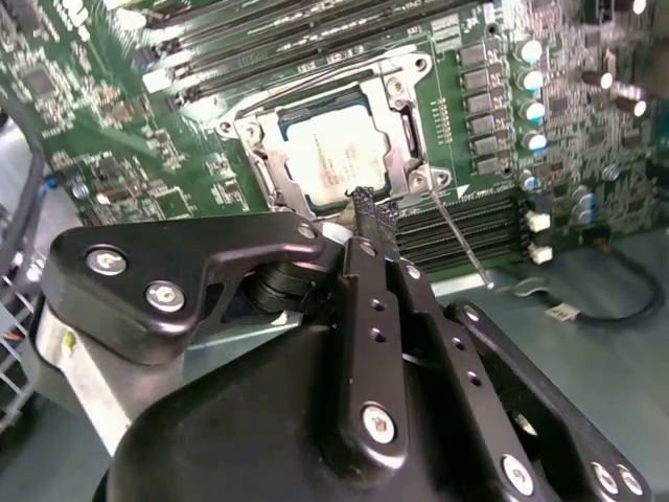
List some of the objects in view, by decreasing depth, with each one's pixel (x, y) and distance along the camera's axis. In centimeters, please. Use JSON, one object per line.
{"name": "green motherboard", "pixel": [146, 110], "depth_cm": 19.4}
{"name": "black cable", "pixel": [15, 231], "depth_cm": 17.8}

